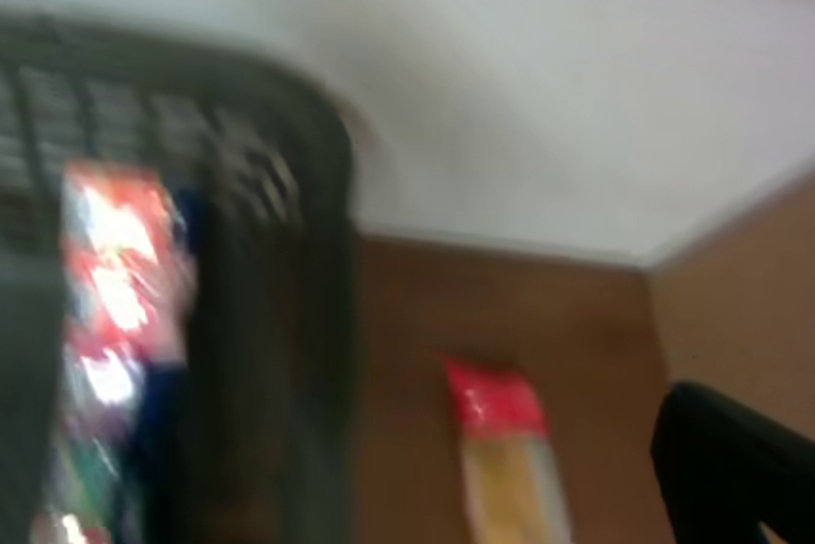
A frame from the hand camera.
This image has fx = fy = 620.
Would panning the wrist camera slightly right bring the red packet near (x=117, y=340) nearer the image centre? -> no
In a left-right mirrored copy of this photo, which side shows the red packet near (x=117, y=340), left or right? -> right
